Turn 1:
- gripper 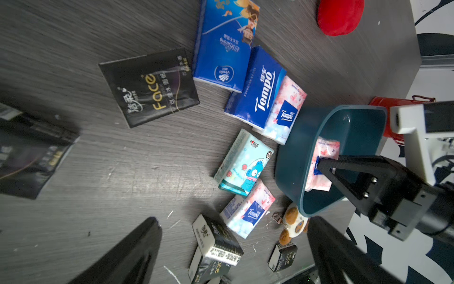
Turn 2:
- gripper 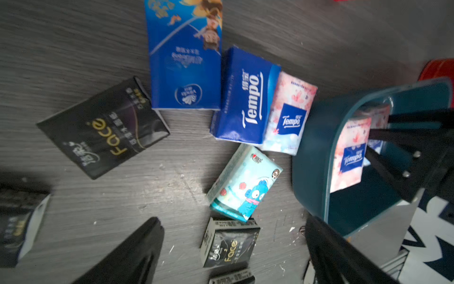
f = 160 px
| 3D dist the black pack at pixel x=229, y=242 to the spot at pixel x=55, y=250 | 0.154 metres |
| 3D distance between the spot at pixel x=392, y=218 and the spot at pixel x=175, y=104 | 0.605 metres |
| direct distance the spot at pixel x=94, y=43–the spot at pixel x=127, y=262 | 0.131 metres |
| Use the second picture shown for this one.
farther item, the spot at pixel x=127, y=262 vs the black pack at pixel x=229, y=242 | the black pack at pixel x=229, y=242 |
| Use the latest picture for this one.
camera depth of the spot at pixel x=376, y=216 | 0.211 metres |
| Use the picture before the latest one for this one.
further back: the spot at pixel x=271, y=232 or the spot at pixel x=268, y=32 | the spot at pixel x=271, y=232 |
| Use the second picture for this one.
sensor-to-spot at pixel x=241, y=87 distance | 0.133 metres |
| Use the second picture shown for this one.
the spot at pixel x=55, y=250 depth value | 0.133 metres |
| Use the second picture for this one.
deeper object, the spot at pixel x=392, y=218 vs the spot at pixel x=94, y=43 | the spot at pixel x=392, y=218 |
